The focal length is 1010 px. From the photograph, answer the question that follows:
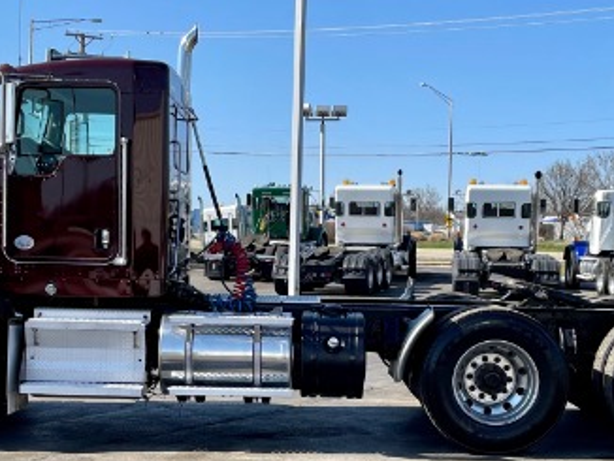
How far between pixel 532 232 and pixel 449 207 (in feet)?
14.1

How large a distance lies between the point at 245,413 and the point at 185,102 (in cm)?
313

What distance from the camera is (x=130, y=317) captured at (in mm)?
8354

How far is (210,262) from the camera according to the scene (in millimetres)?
11602

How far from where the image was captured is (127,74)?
27.4ft

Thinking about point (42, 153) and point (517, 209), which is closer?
point (42, 153)

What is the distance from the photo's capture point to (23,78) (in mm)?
8205

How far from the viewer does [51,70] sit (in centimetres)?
831

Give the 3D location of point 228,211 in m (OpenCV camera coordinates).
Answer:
(-2.39, -0.57, 30.88)

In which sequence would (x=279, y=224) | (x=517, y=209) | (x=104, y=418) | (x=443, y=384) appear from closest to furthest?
1. (x=443, y=384)
2. (x=104, y=418)
3. (x=517, y=209)
4. (x=279, y=224)

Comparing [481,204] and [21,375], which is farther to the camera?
[481,204]

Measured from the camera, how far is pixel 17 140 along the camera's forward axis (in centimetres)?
828

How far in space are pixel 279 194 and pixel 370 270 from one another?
1111 cm

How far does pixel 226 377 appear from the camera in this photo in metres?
8.23

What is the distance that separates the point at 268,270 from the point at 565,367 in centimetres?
2060

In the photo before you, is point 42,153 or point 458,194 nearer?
point 42,153

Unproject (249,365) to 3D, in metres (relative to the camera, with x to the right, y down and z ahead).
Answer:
(-0.47, 1.12, 8.24)

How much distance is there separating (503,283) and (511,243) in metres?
19.9

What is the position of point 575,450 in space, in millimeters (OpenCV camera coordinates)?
(2275, 1868, 8509)

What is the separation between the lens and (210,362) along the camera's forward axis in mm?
8237

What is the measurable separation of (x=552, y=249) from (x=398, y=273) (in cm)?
2564

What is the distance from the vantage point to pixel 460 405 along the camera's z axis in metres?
8.15

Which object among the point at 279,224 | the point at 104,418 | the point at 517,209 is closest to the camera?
the point at 104,418
